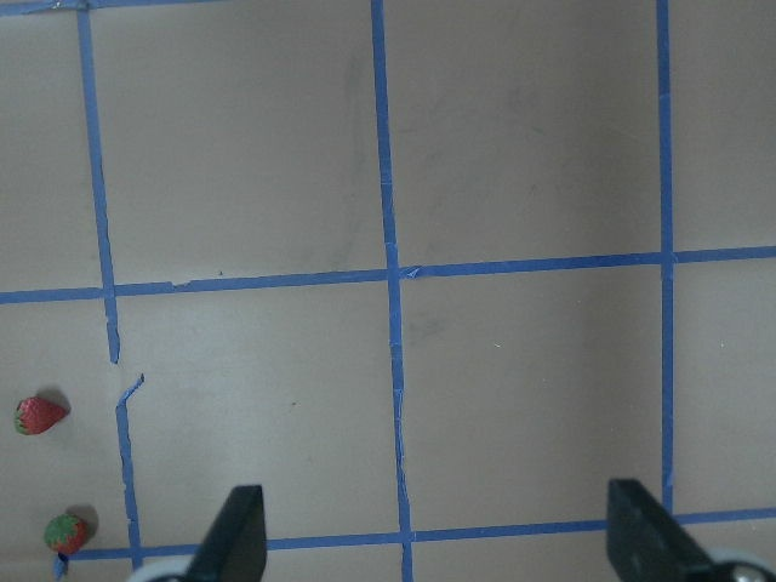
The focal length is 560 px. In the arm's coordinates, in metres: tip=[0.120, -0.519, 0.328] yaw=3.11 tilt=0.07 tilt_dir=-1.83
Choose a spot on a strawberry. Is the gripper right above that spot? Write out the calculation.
Strawberry: pixel (39, 415)
Going straight down, the gripper lands at: (402, 346)
Gap right in the image ≈ -0.306 m
Gap up in the image ≈ -0.049 m
Image right, in the arm's axes = (cos(yaw), sin(yaw)) = (cos(3.11), sin(3.11)) = (-1.000, 0.032)
Image up, in the arm's axes = (-sin(yaw), cos(yaw)) = (-0.032, -1.000)
Move = gap right · image right + gap up · image up = -0.306 · (-1.000, 0.032) + (-0.049) · (-0.032, -1.000) = (0.308, 0.039) m
Target = tip + move = (0.120, -0.519) + (0.308, 0.039) = (0.428, -0.480) m
Length of the move = √(0.308² + 0.039²) = 0.310 m
Lined up (within 0.02 m)? 0.310 ≥ 0.02, so no
